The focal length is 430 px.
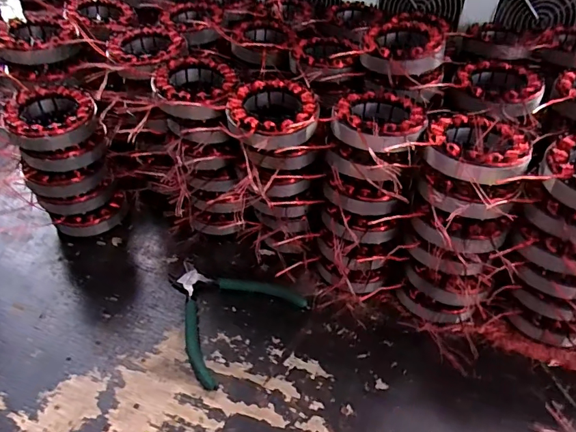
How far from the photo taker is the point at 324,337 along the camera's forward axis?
1.429 feet

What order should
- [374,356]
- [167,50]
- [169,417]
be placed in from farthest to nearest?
[167,50] > [374,356] > [169,417]

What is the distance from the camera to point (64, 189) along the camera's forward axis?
0.48 m

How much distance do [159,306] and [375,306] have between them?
0.23 meters

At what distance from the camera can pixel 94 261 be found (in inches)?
19.80

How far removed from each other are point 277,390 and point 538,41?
1.645ft

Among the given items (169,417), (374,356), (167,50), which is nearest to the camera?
(169,417)

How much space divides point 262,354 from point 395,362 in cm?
12.7

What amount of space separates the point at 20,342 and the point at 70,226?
14.4 centimetres

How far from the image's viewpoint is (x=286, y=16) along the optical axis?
585 millimetres

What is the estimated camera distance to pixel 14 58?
484mm

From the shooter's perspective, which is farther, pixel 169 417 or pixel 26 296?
pixel 26 296

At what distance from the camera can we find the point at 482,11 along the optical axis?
1.959 feet

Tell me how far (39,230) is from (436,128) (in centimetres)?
46.6

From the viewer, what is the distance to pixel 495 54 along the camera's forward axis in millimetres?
542

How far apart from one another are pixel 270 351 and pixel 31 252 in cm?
31.2

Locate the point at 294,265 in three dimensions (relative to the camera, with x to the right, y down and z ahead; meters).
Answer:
(0.007, 0.055, 0.475)

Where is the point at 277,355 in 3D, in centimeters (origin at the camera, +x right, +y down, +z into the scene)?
(-1.1, 13.5, 41.8)

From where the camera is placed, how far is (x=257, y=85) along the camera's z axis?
1.411ft

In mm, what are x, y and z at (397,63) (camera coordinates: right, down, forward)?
(111, -155, 441)

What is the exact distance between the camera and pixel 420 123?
386mm

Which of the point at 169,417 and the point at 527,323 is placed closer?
the point at 169,417

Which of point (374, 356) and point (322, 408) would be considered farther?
point (374, 356)
